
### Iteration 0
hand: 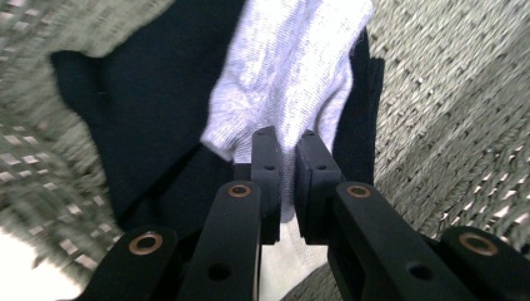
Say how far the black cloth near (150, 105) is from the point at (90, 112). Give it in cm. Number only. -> 3.1
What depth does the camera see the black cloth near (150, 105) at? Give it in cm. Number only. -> 14.9
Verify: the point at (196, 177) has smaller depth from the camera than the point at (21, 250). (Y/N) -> N
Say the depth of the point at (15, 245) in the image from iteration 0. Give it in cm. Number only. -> 10.1

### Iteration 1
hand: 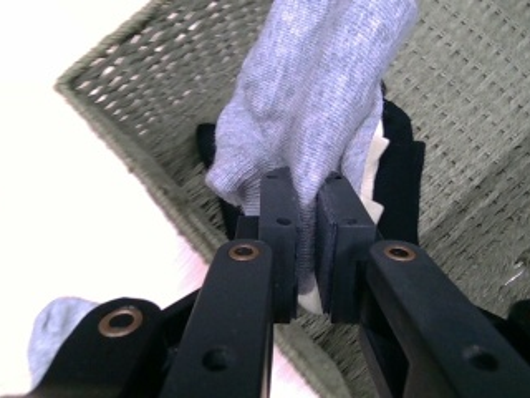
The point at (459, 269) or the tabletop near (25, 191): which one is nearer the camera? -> point at (459, 269)
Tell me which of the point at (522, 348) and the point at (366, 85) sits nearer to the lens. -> point at (522, 348)
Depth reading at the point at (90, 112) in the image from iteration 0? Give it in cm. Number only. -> 14.5
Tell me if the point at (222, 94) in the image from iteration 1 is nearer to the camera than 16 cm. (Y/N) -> N
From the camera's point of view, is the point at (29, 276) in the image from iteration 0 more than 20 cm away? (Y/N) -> N
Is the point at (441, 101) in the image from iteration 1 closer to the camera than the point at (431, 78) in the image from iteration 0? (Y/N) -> N
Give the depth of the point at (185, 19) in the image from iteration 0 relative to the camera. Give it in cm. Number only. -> 15.4
